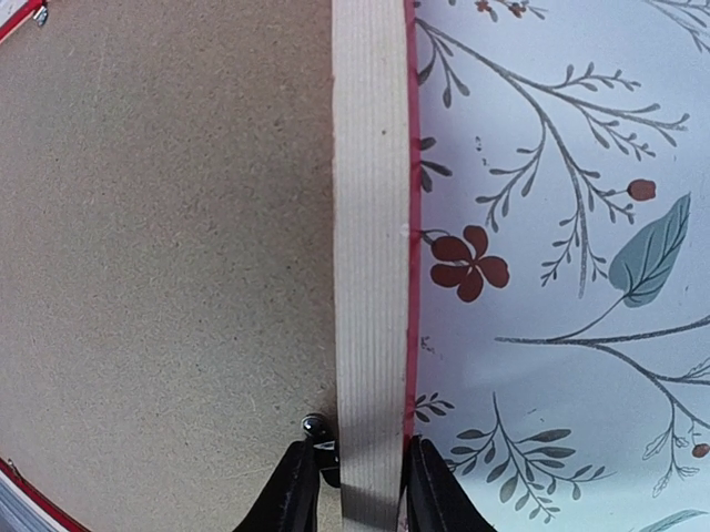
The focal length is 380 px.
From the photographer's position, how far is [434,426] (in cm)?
9.7

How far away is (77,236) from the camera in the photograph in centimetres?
10.9

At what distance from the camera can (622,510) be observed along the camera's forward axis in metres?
0.09

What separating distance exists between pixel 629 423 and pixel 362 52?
120 mm

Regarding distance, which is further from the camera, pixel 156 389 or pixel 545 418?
pixel 156 389

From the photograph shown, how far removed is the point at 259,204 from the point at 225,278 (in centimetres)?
2.2

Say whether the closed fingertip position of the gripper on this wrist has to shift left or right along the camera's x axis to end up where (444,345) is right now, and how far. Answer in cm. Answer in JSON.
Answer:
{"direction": "right", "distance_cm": 2.1}

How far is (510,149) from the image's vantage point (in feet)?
0.27

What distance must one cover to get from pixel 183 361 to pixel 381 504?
0.07 m

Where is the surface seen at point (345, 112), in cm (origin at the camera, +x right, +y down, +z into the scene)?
(-0.2, -3.2, 7.6)

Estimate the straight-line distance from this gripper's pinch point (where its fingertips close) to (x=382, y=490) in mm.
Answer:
11

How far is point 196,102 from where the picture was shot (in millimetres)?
91

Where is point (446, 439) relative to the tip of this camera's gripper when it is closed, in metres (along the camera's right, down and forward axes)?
(0.024, -0.003, 0.003)

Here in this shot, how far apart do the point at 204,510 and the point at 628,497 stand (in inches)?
6.01

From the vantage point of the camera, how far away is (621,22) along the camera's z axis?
0.220 ft

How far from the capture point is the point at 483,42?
79 millimetres

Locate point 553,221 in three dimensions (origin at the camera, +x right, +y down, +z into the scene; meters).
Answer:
(0.047, -0.010, 0.081)

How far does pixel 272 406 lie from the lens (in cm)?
10.1

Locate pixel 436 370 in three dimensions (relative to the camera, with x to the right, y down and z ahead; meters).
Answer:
(0.021, 0.028, 0.095)

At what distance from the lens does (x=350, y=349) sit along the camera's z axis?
0.274 feet

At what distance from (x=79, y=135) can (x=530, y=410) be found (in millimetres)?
168

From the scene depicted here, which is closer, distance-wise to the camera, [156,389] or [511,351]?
[511,351]

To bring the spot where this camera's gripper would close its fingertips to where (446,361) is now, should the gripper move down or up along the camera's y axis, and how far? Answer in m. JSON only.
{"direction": "up", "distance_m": 0.027}

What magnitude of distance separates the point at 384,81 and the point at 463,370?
0.237 feet
